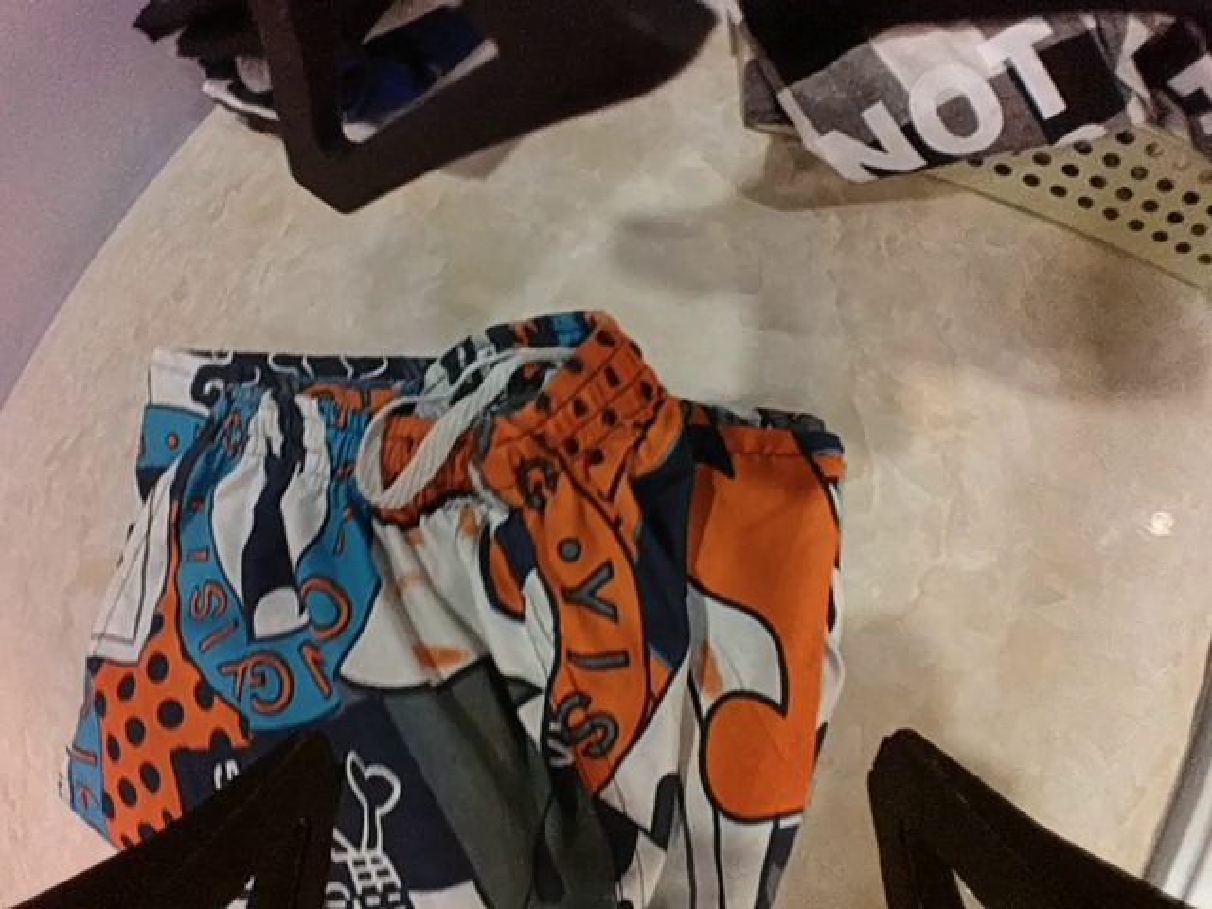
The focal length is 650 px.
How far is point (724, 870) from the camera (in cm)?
16.1
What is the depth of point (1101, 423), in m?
0.216
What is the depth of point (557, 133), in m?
0.318
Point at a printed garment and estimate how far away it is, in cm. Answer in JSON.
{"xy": [533, 576], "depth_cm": 17.5}
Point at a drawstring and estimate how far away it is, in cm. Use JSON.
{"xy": [457, 421], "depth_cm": 17.7}
